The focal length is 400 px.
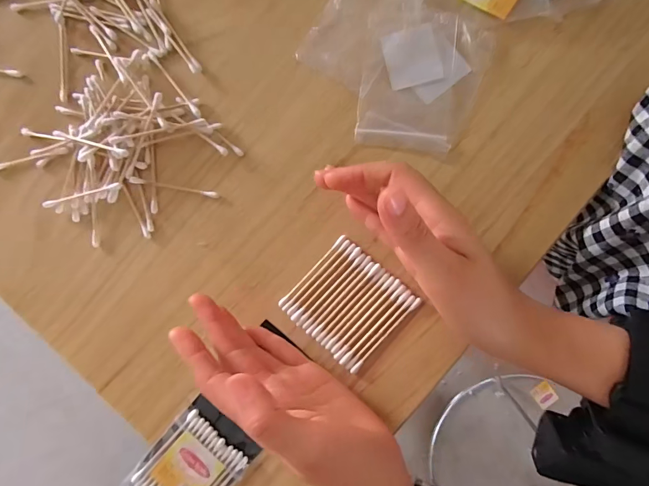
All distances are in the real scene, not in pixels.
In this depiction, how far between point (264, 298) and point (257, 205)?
0.225 feet

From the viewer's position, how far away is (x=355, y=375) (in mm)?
281

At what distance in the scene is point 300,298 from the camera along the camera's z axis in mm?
288

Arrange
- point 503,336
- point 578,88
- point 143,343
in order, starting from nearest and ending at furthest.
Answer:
point 503,336
point 578,88
point 143,343

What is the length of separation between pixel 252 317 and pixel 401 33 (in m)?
0.235

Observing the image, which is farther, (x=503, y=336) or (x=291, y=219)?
(x=291, y=219)

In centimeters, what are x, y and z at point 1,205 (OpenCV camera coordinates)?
(-24.5, -2.9, 32.6)

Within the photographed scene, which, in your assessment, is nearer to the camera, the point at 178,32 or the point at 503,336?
the point at 503,336

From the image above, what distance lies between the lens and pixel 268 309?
0.971ft

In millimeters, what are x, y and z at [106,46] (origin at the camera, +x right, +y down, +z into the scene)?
(-166, -152, 320)

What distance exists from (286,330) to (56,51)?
0.283m

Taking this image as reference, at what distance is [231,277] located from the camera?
29.6 cm

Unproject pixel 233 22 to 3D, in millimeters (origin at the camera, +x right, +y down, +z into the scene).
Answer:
(-69, -170, 310)

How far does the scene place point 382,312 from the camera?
279 mm

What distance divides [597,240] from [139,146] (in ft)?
1.097

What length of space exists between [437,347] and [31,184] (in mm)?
330

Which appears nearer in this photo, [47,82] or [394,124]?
[394,124]

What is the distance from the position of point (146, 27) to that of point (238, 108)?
9.5 centimetres

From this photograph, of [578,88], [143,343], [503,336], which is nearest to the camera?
[503,336]

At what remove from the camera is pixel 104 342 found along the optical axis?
1.029 ft

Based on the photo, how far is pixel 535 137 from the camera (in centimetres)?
27.3

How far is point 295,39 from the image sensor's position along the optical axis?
299 mm

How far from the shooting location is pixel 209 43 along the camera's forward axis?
31.1 centimetres
